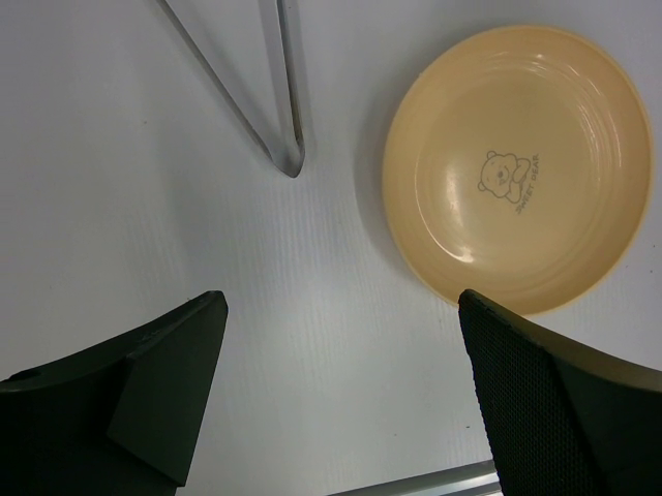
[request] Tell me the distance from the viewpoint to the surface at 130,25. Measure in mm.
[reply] Depth: 255 mm.
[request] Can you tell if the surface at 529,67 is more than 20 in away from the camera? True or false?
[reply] False
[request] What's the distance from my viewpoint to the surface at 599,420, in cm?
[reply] Its depth is about 6.8 cm.
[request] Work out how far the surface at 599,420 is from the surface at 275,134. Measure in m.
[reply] Approximately 0.248 m.
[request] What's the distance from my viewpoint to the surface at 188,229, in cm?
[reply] 27.7 cm from the camera.
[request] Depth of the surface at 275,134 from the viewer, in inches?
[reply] Looks like 10.8 in.
